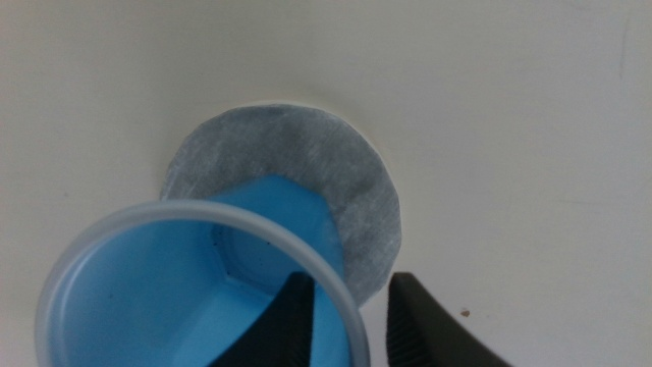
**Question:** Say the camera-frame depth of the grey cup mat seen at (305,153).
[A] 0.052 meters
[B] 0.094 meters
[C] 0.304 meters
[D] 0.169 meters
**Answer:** [D] 0.169 meters

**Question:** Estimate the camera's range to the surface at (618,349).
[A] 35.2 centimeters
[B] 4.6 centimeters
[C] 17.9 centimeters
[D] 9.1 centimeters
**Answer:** [C] 17.9 centimeters

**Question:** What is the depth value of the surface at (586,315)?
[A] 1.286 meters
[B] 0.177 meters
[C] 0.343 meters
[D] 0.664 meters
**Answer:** [B] 0.177 meters

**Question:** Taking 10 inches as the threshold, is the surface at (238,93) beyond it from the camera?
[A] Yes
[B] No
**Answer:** [B] No

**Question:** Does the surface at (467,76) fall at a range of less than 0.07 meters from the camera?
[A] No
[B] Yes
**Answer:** [A] No

